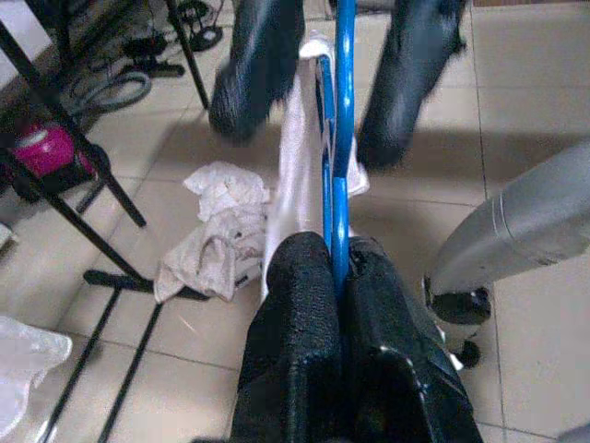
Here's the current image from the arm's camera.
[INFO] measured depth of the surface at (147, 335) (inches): 36
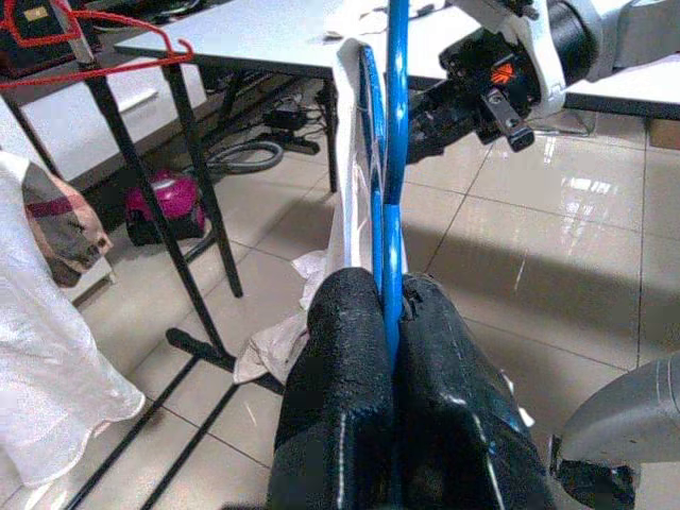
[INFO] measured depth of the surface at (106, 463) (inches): 35
